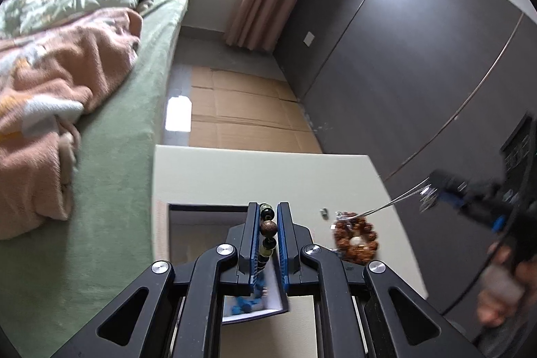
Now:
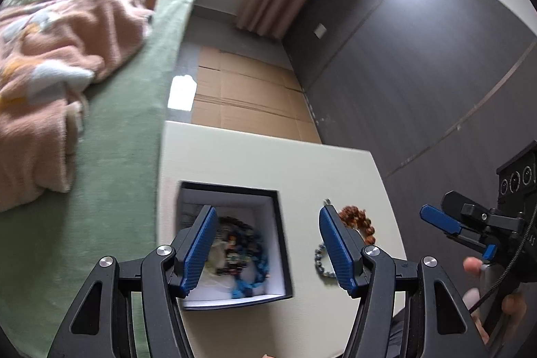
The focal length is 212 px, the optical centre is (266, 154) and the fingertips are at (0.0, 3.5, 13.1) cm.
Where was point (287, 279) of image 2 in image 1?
[282, 295]
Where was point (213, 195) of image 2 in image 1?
[203, 215]
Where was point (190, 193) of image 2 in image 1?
[179, 215]
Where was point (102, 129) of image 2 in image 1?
[95, 158]
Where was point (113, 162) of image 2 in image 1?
[108, 188]
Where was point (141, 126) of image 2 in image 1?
[131, 152]
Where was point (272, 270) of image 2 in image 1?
[269, 285]
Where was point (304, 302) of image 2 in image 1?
[303, 315]
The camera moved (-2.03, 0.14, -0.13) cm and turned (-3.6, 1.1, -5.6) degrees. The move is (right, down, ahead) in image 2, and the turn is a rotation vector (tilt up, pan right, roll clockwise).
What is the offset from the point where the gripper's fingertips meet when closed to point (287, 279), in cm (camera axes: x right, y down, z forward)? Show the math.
Match in image 1: (282, 295)
Lens distortion: too large to triangulate
Estimated depth ≈ 17.7 cm
Right of the camera ≈ 2.0 cm
Down from the camera ≈ 12.1 cm
Offset = (right, down, depth) - fingertips = (2.0, 12.1, 17.7) - (0.0, 3.5, 13.1) = (2.0, 8.6, 4.6) cm
Between the fingers? no
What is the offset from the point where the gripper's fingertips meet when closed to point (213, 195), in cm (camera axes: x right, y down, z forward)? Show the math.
Match in image 1: (203, 215)
Lens distortion: too large to triangulate
Estimated depth ≈ 21.0 cm
Right of the camera ≈ -5.5 cm
Down from the camera ≈ 4.3 cm
Offset = (right, down, depth) - fingertips = (-5.5, 4.3, 21.0) - (0.0, 3.5, 13.1) = (-5.5, 0.8, 7.9) cm
Between the fingers? no
